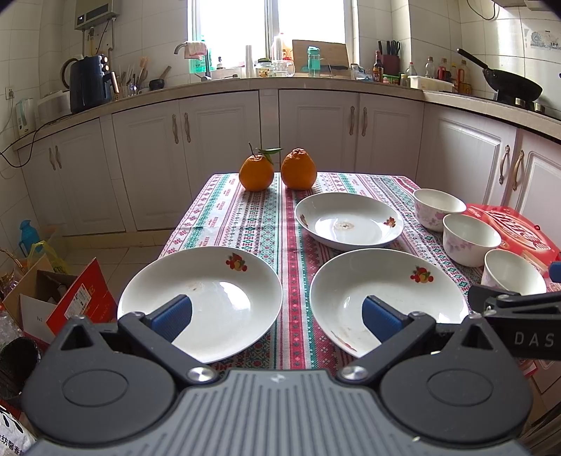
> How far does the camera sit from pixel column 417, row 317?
Maybe 88 mm.
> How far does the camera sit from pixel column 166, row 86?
Maybe 1372 mm.
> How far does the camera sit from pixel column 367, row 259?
Maybe 324 mm.
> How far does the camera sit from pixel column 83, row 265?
Maybe 1247 mm.
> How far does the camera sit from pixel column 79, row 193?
Maybe 1202 mm.
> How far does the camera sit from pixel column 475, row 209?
Maybe 530 mm.
